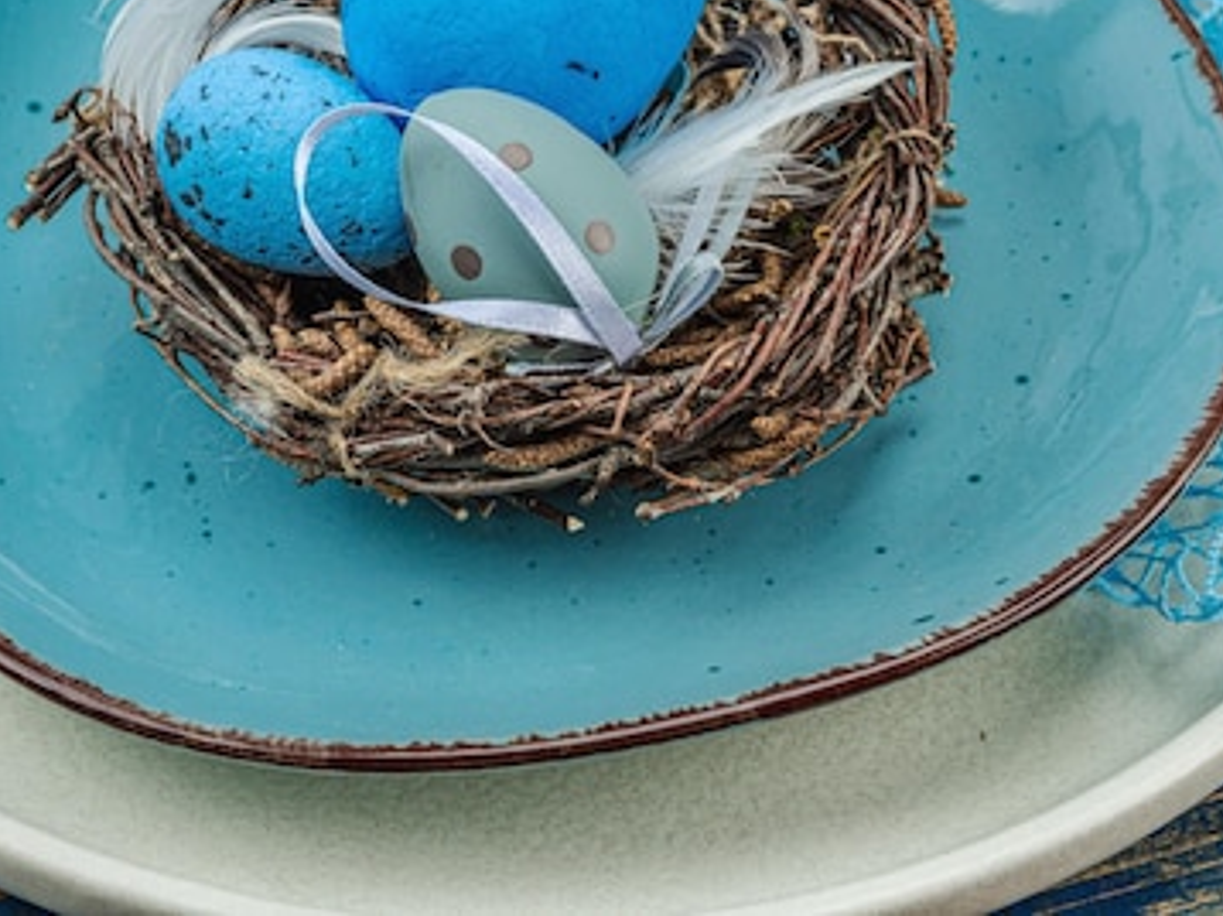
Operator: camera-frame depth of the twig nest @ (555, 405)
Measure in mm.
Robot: 456 mm
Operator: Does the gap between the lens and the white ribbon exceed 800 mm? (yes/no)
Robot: no
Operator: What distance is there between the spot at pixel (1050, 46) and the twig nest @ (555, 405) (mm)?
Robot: 120 mm
